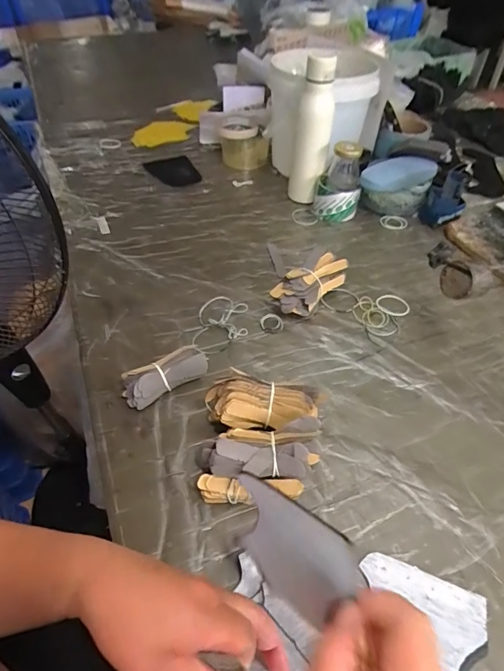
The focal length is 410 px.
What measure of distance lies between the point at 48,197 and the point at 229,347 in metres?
0.276

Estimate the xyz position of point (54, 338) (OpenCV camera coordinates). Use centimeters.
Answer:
(-36.2, 0.6, 74.2)

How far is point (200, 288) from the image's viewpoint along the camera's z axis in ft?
2.018

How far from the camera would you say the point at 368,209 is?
787 mm

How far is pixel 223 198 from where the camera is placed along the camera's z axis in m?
0.809

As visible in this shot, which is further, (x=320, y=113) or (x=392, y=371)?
(x=320, y=113)

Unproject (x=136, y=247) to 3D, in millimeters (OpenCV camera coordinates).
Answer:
(-193, -146, 675)

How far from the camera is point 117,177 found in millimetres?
837

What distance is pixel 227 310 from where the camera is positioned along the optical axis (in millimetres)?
579

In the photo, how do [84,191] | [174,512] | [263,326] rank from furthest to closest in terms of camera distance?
[84,191], [263,326], [174,512]

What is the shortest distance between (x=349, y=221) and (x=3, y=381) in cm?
66.8

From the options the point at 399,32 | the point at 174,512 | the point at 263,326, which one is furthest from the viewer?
the point at 399,32

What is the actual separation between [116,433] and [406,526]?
310 mm

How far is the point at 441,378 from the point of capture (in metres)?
0.513

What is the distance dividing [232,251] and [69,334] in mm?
337

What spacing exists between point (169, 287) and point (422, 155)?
0.518 meters

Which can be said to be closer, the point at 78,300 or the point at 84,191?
the point at 78,300

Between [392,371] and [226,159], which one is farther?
[226,159]

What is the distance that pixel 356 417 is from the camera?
471 millimetres

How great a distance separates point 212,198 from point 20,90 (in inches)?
57.47

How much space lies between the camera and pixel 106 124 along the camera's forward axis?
1.022 meters

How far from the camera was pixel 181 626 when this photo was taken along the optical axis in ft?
0.857

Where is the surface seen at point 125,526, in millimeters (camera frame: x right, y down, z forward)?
(-119, 179, 381)
